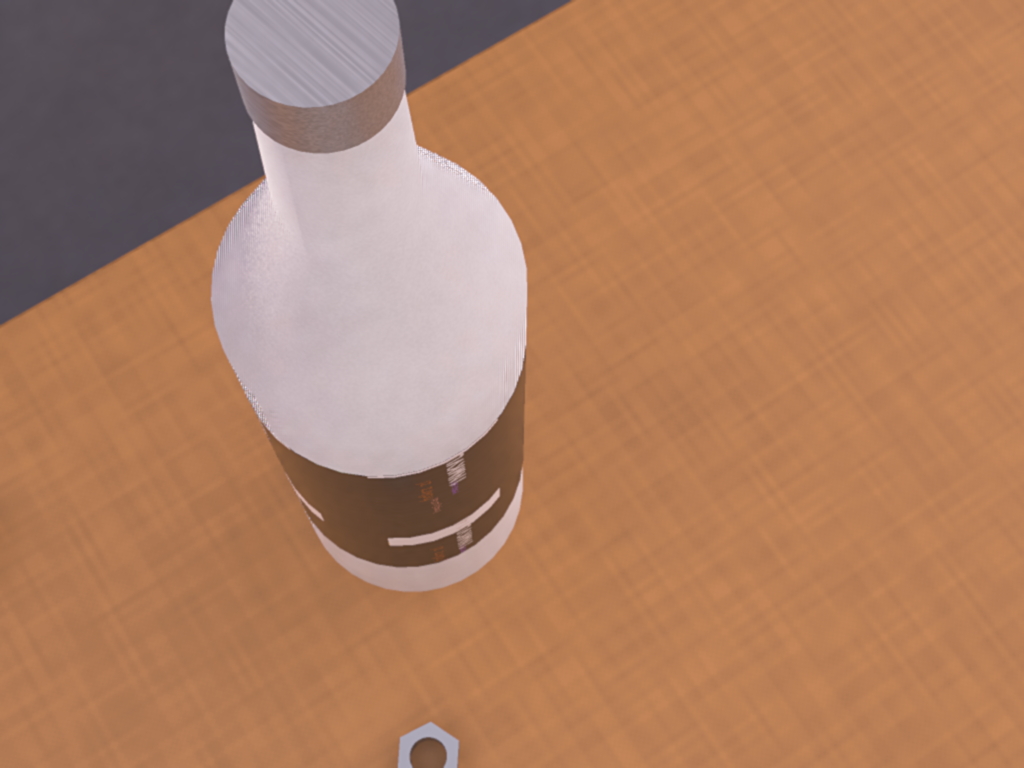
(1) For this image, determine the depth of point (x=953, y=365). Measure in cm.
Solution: Close to 57.2 cm.
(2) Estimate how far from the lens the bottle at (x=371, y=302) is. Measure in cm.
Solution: Looks like 33.7 cm.
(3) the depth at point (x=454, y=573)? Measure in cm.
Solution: Point (x=454, y=573) sits about 53.2 cm away.
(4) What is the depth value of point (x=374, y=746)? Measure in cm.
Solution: It's 52.9 cm away.
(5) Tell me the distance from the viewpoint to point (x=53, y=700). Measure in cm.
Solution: Depth: 53.3 cm.
